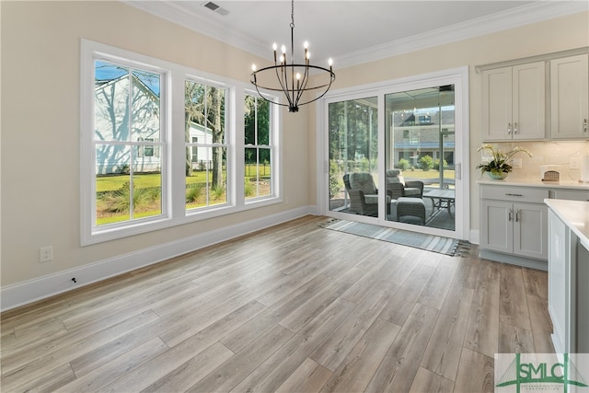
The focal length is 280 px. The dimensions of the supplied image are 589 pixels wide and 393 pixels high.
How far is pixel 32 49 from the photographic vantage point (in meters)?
2.48

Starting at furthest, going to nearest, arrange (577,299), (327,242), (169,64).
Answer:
1. (327,242)
2. (169,64)
3. (577,299)

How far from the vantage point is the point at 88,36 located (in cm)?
282

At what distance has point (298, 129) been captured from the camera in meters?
5.72

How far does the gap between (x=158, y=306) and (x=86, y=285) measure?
1.02 metres

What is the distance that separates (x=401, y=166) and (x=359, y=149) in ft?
2.94

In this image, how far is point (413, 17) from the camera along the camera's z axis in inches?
149

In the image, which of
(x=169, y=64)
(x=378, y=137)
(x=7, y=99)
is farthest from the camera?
(x=378, y=137)

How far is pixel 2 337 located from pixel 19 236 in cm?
86

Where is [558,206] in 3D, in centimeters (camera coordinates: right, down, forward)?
(173, 7, 185)

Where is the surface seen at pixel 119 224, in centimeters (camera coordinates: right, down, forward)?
(-201, 32, 322)

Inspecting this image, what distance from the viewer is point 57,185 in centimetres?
267

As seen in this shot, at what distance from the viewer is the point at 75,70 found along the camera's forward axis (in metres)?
2.73

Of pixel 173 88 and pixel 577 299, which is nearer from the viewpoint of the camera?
pixel 577 299

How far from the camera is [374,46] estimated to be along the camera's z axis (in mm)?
4738

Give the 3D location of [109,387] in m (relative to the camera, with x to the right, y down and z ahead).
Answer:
(-1.02, 1.06, 1.55)

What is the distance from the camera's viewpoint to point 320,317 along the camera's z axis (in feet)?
7.38

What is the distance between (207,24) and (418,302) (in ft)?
13.7

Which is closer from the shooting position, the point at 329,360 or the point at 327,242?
the point at 329,360

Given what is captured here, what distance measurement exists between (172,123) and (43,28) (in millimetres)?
1399

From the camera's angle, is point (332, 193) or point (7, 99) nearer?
point (7, 99)

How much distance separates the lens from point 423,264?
131 inches

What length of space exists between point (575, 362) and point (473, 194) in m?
3.04
